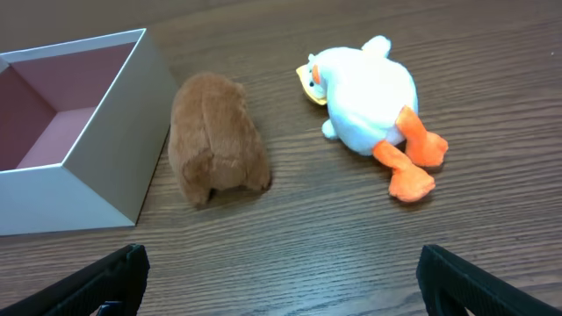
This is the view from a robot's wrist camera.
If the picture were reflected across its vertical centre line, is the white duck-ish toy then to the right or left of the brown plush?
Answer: left
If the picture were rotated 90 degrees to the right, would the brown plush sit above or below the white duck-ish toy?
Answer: above
